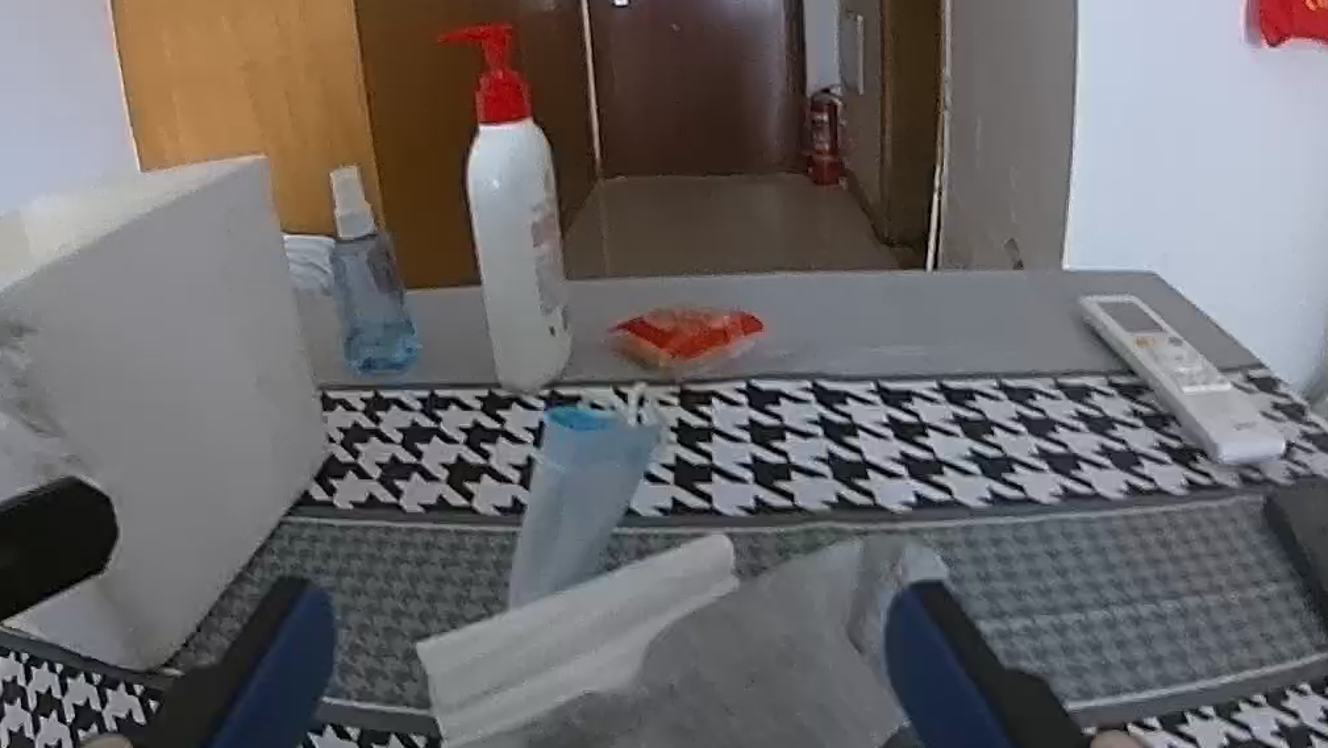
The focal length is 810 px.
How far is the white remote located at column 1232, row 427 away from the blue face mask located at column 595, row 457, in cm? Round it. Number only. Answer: 32
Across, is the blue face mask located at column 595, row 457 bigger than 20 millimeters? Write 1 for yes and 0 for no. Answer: 1
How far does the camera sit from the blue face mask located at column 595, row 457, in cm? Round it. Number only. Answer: 25
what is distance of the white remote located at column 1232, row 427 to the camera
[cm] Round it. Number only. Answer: 31
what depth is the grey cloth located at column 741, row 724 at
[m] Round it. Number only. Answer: 0.21
